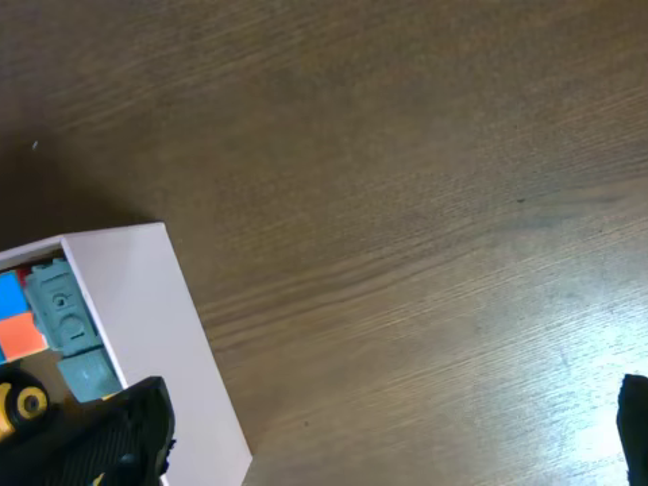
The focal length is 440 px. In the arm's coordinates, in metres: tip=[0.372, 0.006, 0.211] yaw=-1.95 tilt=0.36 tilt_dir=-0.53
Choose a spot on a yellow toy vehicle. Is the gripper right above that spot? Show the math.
Yellow toy vehicle: pixel (2, 400)
Where the gripper would land: (367, 267)
Error right in the image ≈ -0.234 m
Error up in the image ≈ -0.081 m
Image right, in the arm's axes = (cos(yaw), sin(yaw)) = (cos(-1.95), sin(-1.95)) = (-0.370, -0.929)
Image up, in the arm's axes = (-sin(yaw), cos(yaw)) = (0.929, -0.370)
Move = error right × image right + error up × image up = -0.234 × (-0.370, -0.929) + (-0.081) × (0.929, -0.370) = (0.011, 0.247) m
New position = tip + move = (0.372, 0.006) + (0.011, 0.247) = (0.383, 0.253) m
Length of the move = √(0.011² + 0.247²) = 0.247 m
Lined up (within 0.02 m)? 0.247 ≥ 0.02, so no
